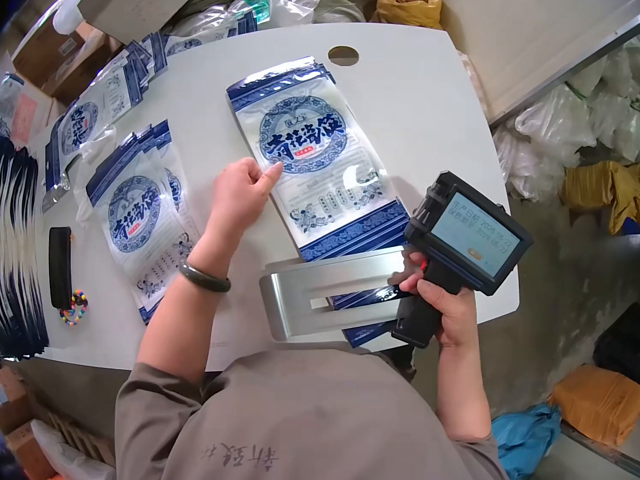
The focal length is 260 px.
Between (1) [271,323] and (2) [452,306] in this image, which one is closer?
(2) [452,306]

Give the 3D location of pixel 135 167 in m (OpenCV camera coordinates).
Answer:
(-0.315, -0.124, 0.352)

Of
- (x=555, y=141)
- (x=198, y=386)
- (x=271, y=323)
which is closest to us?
(x=198, y=386)

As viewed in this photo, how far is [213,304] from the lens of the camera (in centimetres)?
28.7

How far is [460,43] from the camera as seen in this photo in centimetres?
85.0

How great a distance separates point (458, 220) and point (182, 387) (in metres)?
0.37

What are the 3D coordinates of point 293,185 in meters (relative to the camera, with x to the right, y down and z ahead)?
(-0.036, -0.073, 0.346)

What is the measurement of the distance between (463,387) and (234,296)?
0.35 m

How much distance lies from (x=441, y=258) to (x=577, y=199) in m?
1.43

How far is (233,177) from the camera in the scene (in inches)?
11.93

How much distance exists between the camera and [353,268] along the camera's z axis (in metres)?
0.34

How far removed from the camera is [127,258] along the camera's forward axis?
33.8cm

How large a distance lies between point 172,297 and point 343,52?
464mm

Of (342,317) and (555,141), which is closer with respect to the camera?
(342,317)

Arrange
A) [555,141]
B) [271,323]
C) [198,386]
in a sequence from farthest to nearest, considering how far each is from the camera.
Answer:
[555,141]
[271,323]
[198,386]

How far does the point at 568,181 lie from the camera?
3.060ft

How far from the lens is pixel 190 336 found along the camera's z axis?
0.25 metres

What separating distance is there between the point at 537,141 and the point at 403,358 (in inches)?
36.14

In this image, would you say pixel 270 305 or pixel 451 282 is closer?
pixel 451 282

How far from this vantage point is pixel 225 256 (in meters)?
0.29

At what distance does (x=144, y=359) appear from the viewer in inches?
8.97

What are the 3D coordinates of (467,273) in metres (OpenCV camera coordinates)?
(0.170, 0.038, 0.267)

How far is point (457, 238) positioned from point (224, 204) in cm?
26.7
